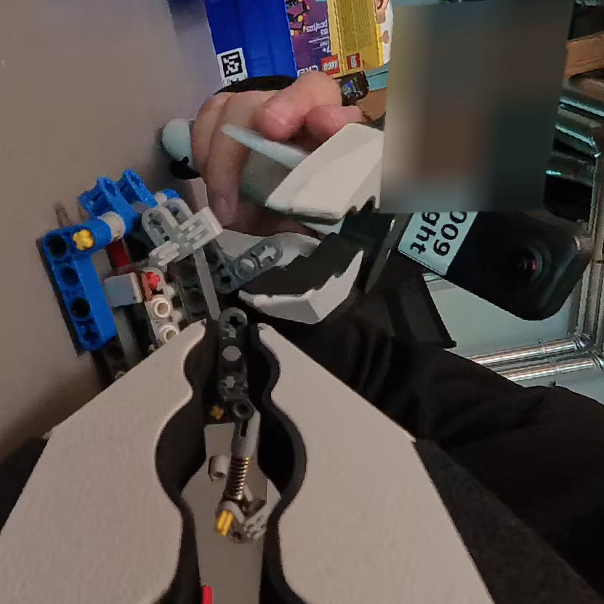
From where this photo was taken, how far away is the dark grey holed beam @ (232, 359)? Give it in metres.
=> approx. 0.136m
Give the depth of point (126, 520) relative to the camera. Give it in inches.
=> approx. 3.0in
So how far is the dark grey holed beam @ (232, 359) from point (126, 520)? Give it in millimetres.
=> approx. 63mm
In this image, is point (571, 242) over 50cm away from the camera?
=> no
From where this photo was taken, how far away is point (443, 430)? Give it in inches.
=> approx. 17.0in
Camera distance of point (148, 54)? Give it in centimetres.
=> approx. 31.2cm
